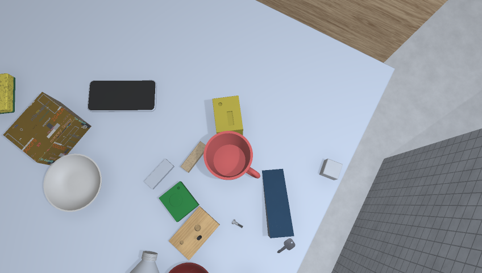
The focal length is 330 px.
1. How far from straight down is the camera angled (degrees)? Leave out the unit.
11
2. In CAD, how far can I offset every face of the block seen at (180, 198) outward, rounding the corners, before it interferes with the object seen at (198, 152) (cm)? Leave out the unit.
2.5
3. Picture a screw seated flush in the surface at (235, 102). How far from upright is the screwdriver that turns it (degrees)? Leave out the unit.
0
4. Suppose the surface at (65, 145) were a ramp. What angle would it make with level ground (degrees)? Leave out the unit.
90
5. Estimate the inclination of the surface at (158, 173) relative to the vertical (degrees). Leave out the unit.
90
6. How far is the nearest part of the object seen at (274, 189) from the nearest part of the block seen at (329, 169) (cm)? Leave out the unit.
7.9
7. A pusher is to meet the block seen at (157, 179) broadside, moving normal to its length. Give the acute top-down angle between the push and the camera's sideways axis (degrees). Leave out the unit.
40
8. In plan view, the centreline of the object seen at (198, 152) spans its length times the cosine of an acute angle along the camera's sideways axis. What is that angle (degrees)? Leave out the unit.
54
